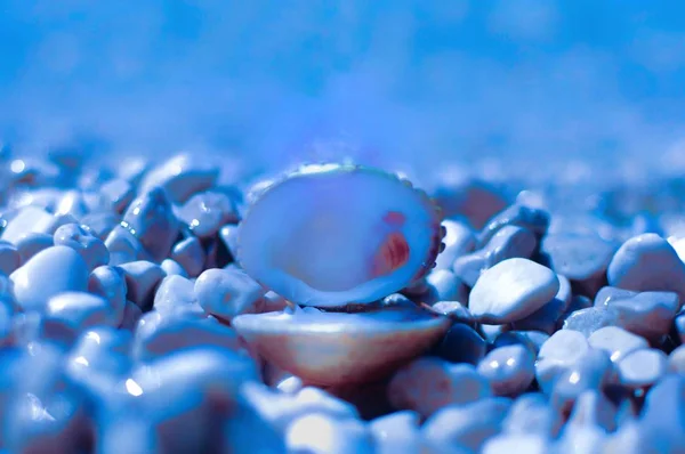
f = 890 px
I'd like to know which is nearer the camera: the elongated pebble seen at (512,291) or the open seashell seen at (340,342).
the open seashell

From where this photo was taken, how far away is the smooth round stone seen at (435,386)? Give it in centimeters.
about 16.5 cm

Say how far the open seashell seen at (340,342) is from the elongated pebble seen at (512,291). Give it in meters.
about 0.047 m

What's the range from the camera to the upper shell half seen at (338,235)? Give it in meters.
about 0.203 m

